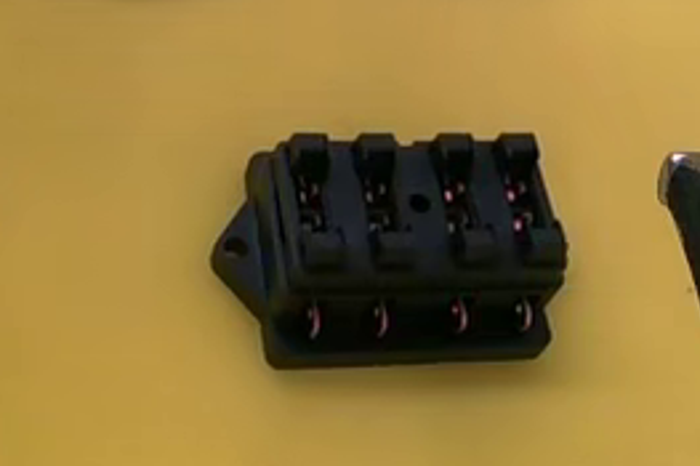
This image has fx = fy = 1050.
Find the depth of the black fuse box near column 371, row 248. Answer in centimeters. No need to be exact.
22 cm

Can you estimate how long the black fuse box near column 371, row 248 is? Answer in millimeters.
77 mm

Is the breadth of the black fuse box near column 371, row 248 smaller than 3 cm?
No

